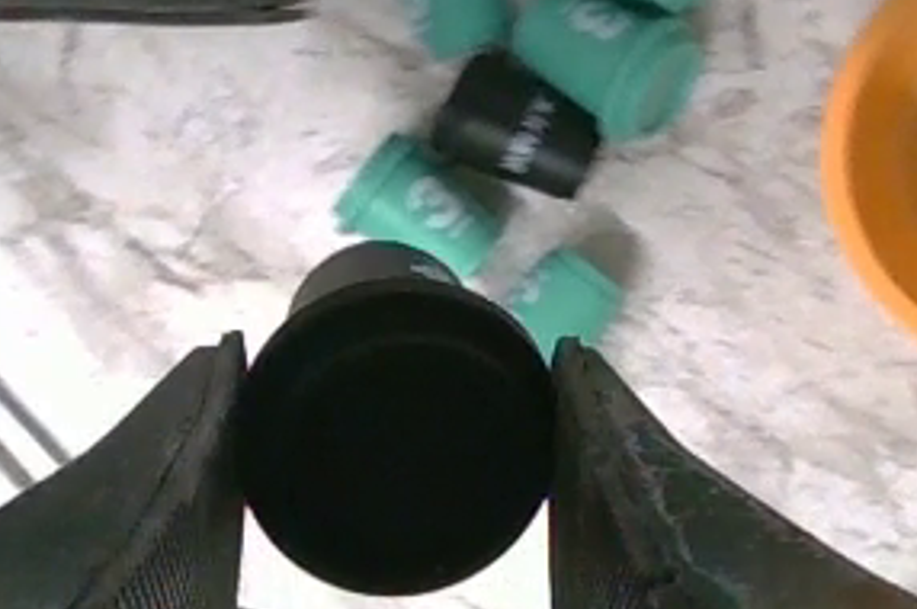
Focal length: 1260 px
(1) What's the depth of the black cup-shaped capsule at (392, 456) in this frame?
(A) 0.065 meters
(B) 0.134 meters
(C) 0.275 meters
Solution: B
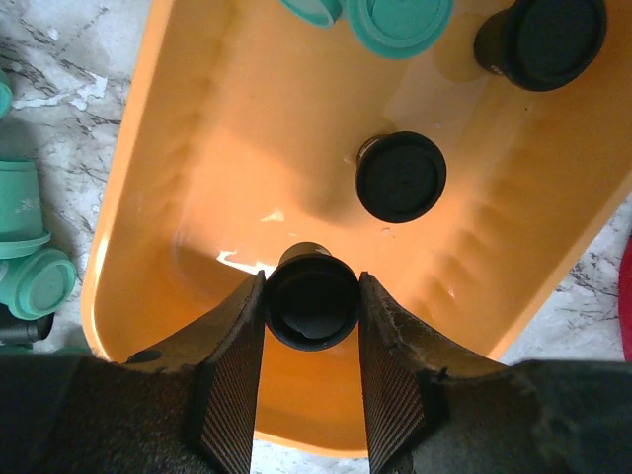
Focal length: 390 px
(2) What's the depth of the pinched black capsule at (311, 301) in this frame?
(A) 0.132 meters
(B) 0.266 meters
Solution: A
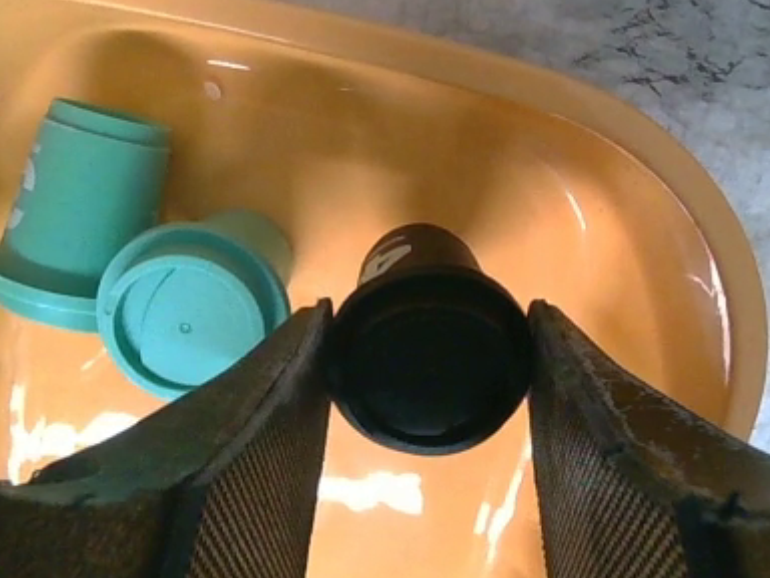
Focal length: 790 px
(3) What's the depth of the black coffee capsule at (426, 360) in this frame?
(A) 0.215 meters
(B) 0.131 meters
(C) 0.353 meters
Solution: B
